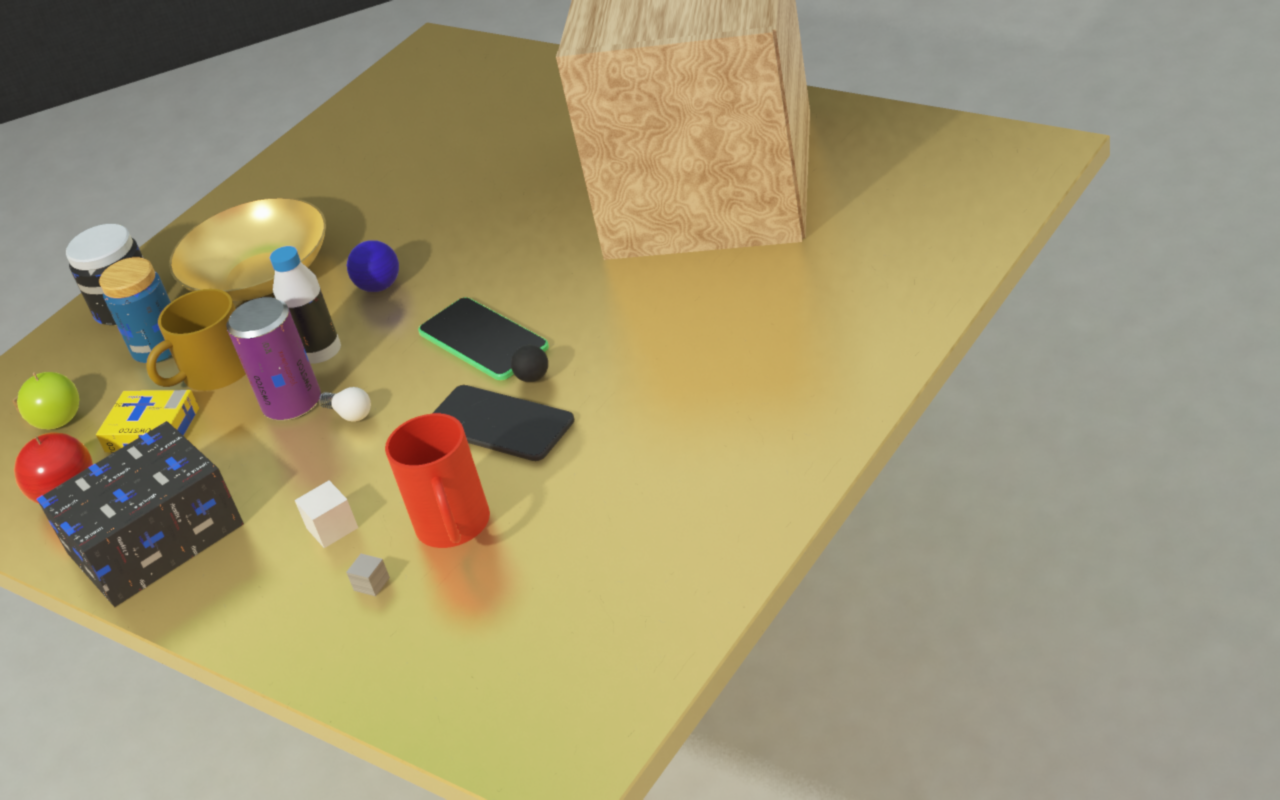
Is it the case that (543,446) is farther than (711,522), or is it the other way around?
(543,446)

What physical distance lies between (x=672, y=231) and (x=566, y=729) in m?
0.68

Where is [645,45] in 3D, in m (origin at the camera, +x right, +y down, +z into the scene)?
(0.006, -0.367, 1.744)

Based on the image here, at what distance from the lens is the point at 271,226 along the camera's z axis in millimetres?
2074

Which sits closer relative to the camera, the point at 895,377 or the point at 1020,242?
the point at 895,377

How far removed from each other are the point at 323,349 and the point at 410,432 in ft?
1.01

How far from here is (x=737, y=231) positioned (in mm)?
1883

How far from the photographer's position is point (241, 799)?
7.668 feet

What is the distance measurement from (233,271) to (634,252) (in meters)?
0.50

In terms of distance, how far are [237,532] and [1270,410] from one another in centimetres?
162.1

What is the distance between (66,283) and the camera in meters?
3.46

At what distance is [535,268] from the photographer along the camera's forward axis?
76.27 inches

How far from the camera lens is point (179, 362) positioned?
1.85 m

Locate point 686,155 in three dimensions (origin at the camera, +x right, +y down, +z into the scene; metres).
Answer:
(0.050, -0.265, 1.824)

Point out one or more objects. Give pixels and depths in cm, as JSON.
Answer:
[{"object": "phone", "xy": [479, 336], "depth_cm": 184.2}, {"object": "ball", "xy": [529, 363], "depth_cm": 175.0}]

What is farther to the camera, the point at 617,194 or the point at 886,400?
the point at 617,194

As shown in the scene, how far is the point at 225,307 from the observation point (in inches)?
74.35

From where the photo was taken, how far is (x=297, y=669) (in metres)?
1.52
